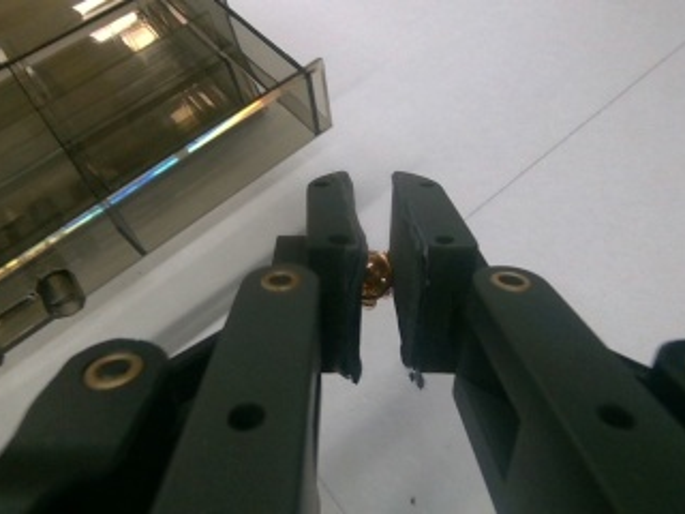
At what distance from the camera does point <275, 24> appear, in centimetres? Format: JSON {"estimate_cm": 26.1}
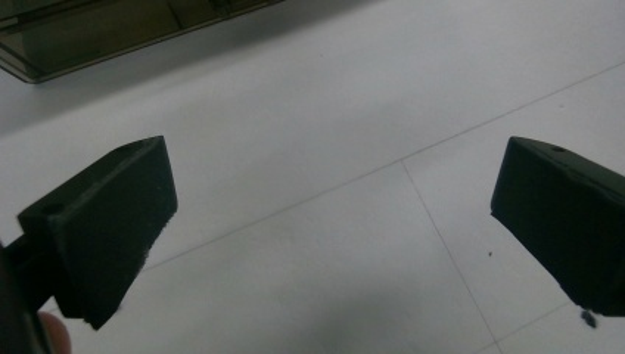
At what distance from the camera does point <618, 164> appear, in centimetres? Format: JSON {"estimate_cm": 16.4}
